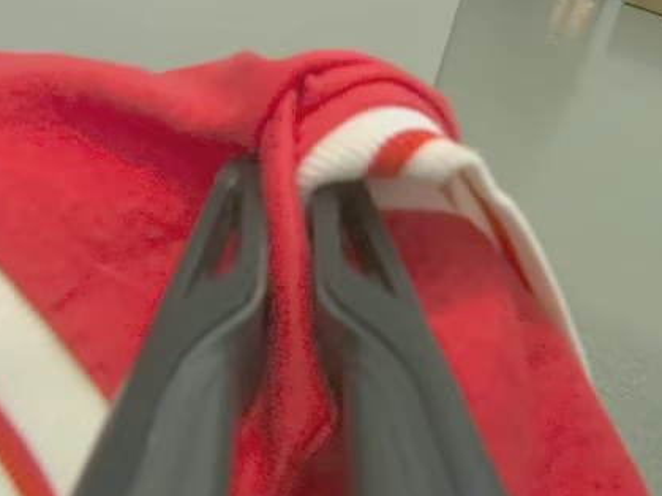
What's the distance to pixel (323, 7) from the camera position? 37.6 inches
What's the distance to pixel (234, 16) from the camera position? 33.2 inches
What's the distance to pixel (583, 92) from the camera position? 103.6 inches
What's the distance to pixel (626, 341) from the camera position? 23.3 inches
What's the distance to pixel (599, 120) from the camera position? 95.3 inches
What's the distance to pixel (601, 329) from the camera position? 23.5 inches
